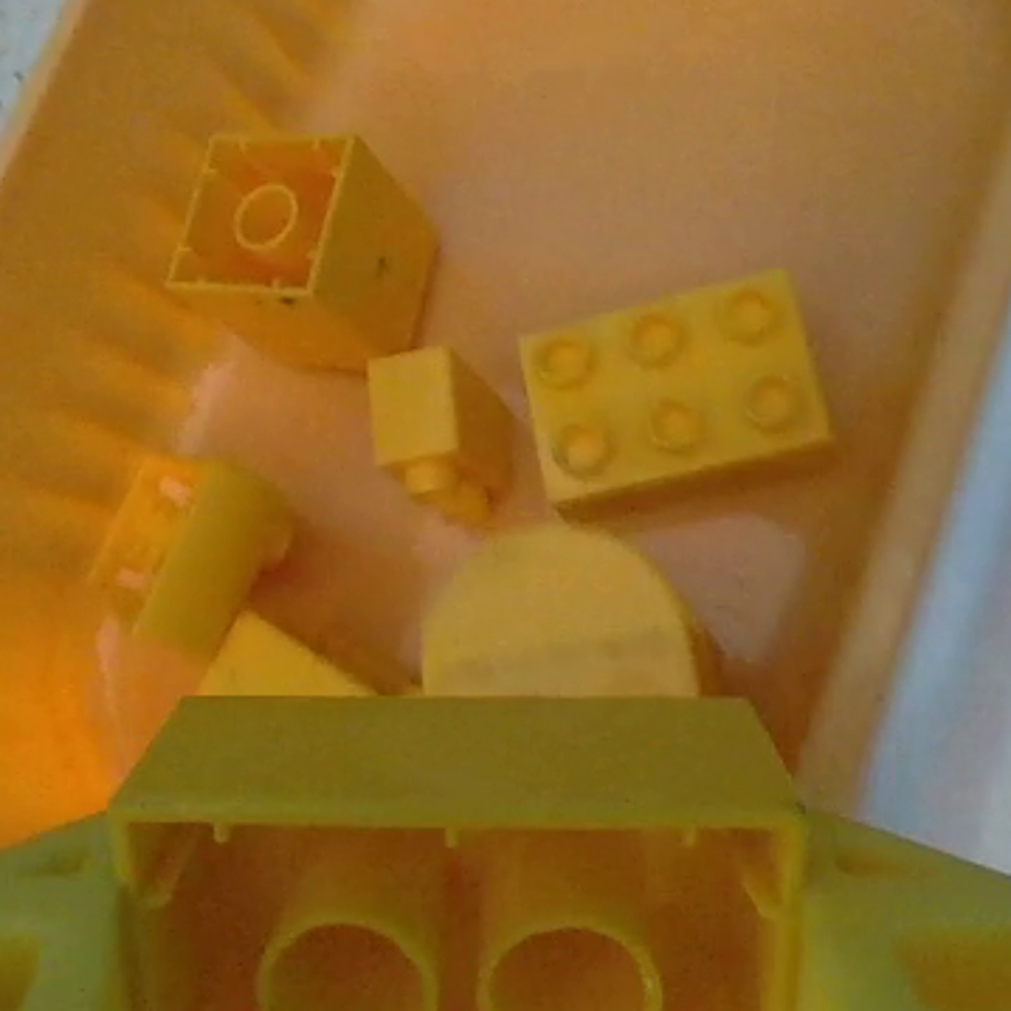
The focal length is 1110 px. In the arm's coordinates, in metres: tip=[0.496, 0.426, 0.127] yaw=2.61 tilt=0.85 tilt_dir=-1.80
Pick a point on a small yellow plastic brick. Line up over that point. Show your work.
Small yellow plastic brick: pixel (305, 252)
Spot straight below the gripper: (465, 868)
Error right in the picture ≈ -0.052 m
Error up in the picture ≈ 0.105 m
Picture right, in the arm's axes = (cos(yaw), sin(yaw)) = (cos(2.61), sin(2.61)) = (-0.862, 0.507)
Picture up, in the arm's axes = (-sin(yaw), cos(yaw)) = (-0.507, -0.862)
Move = error right · picture right + error up · picture up = -0.052 · (-0.862, 0.507) + 0.105 · (-0.507, -0.862) = (-0.008, -0.117) m
Goal = tip + move = (0.496, 0.426) + (-0.008, -0.117) = (0.488, 0.309) m
Length of the move = √((-0.008)² + (-0.117)²) = 0.117 m
Already lined up (within 0.02 m)? 0.117 ≥ 0.02, so no
